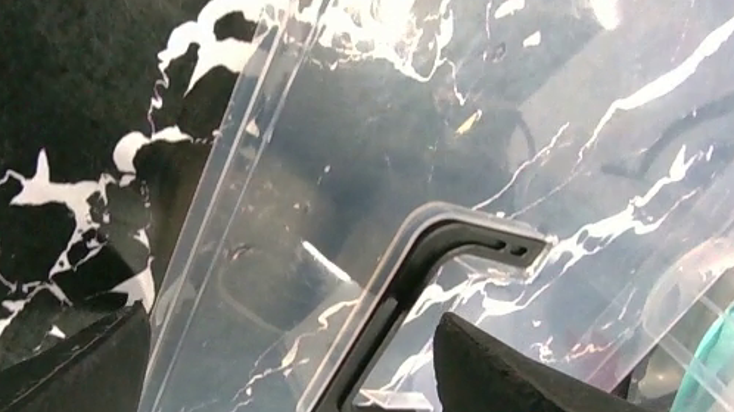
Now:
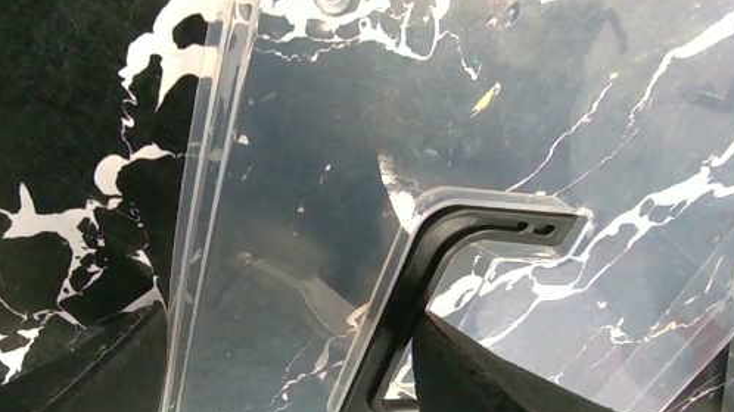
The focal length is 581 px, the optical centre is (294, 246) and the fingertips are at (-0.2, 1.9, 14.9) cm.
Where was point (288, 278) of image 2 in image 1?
[277, 271]
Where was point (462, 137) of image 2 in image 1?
[444, 155]
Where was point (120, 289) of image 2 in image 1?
[114, 267]
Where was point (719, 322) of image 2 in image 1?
[628, 348]
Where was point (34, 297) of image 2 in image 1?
[27, 268]
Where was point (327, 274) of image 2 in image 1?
[310, 271]
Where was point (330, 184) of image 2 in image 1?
[327, 185]
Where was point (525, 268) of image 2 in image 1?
[479, 283]
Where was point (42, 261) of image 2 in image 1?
[44, 231]
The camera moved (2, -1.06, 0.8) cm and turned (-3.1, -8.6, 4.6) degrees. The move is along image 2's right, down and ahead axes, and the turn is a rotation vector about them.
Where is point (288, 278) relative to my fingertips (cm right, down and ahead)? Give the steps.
In image 1: (277, 271)
Lens distortion: small
Corrected for the turn = (277, 271) rotated by (3.1, 8.6, -4.6) degrees = (365, 237)
Parallax in x = 365 − 288 = 77 px
Pixels from centre = 365 − 294 = 71 px
Depth = (focal length × move right − pixels from centre × move ahead) / parallax = (581 × 2 − 71 × 0.8) / 77 = (1162 − 56.8) / 77 = 1105.2 / 77 = 14.4 cm
Right of the camera = (x − centre x) × depth / focal length = (288 − 294) × 14.4 / 581 = -0.1 cm
Down from the camera = (y − centre y) × depth / focal length = (278 − 246) × 14.4 / 581 = 0.8 cm
From the fingertips = (right, down, depth) − fingertips = (-0.1, 0.8, 14.4) − (-0.2, 1.9, 14.9) = (0.1, -1.1, -0.5) cm
Would the fingertips close on that exact spot? maybe
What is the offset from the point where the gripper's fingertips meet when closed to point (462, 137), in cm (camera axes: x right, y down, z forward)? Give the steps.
In image 1: (444, 155)
Lens distortion: small
Corrected for the turn = (444, 155) rotated by (3.1, 8.6, -4.6) degrees = (534, 101)
Parallax in x = 534 − 462 = 72 px
Pixels from centre = 534 − 294 = 240 px
Depth = (focal length × move right − pixels from centre × move ahead) / parallax = (581 × 2 − 240 × 0.8) / 72 = (1162 − 192) / 72 = 970 / 72 = 13.5 cm
Right of the camera = (x − centre x) × depth / focal length = (462 − 294) × 13.5 / 581 = 3.9 cm
Down from the camera = (y − centre y) × depth / focal length = (137 − 246) × 13.5 / 581 = -2.5 cm
From the fingertips = (right, down, depth) − fingertips = (3.9, -2.5, 13.5) − (-0.2, 1.9, 14.9) = (4.1, -4.4, -1.4) cm
Would the fingertips close on that exact spot? no
